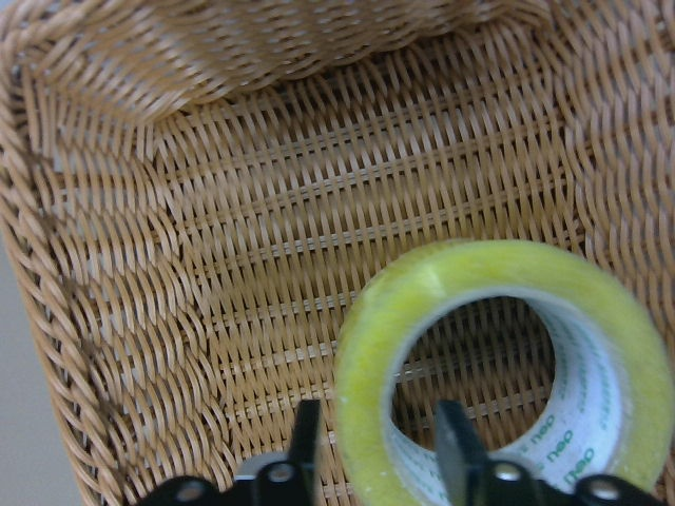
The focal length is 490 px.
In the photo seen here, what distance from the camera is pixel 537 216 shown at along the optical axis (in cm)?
21.4

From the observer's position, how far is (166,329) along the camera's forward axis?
0.709 ft

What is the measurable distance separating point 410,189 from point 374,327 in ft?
0.26

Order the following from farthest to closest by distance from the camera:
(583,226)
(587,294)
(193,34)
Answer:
(583,226) > (193,34) > (587,294)

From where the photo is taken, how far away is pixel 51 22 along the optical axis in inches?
6.45

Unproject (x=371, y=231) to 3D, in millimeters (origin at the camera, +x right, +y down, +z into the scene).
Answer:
(14, -11, 219)

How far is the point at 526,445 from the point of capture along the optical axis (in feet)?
0.69

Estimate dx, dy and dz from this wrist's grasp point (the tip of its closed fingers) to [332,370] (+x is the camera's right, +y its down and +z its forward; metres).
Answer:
(-0.016, -0.004, 0.064)

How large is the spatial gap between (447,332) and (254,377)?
9.1cm

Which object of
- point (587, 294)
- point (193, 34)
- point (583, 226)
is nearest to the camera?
point (587, 294)

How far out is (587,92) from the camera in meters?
0.20

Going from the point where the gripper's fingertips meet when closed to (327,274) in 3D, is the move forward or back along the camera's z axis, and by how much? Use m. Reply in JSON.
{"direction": "forward", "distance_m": 0.061}

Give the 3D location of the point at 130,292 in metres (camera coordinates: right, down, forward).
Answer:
(-0.089, 0.016, 0.208)

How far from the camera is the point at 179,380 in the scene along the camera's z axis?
0.22 m

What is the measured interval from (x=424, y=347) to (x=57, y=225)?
15.7 cm

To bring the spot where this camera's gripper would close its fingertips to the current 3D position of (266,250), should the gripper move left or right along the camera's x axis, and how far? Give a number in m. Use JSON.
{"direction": "left", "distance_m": 0.046}

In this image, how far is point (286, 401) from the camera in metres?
0.23

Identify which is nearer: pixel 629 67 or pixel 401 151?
pixel 629 67

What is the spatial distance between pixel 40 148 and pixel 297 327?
12.4cm

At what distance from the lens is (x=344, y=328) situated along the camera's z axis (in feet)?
0.61

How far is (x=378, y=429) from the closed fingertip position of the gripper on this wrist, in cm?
0.2

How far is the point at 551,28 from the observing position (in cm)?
20.2

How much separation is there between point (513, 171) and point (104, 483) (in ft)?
0.67

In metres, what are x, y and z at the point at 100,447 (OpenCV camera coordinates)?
(-0.086, 0.069, 0.176)

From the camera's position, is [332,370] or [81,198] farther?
[332,370]

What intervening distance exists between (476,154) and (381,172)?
0.139ft
